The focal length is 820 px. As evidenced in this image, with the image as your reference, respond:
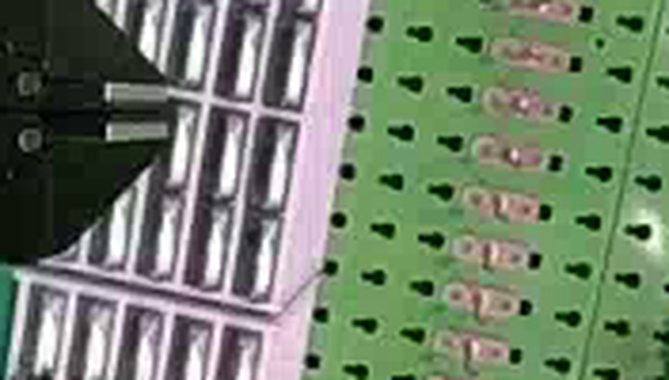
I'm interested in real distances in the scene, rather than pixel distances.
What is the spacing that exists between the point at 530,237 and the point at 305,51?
0.988 ft

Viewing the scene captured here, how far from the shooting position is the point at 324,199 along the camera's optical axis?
0.800m

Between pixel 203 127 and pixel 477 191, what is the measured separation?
10.75 inches

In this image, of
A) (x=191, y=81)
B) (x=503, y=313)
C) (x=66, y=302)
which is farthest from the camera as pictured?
(x=503, y=313)

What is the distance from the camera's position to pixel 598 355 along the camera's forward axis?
80.4 centimetres

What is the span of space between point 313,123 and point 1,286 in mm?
285

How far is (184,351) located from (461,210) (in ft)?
0.925

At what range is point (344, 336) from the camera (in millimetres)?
862

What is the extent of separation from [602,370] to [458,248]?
0.193 meters

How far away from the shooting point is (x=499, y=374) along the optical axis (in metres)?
0.830

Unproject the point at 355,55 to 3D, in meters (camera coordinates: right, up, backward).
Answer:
(0.022, 0.130, -0.791)

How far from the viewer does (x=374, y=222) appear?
83.6 cm

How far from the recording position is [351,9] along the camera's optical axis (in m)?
0.729

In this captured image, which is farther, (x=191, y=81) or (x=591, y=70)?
(x=591, y=70)

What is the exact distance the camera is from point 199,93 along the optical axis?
2.275 feet

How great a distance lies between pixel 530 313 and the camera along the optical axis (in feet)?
2.682

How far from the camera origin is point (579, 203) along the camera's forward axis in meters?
0.783

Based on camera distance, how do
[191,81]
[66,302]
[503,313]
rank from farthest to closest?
1. [503,313]
2. [66,302]
3. [191,81]

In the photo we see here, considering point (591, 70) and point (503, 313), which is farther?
point (503, 313)

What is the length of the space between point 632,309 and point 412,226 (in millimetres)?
234

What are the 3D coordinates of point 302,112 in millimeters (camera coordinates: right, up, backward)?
(-23, 63, -675)

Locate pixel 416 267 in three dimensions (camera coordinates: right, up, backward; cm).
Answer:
(8.5, -7.8, -83.2)
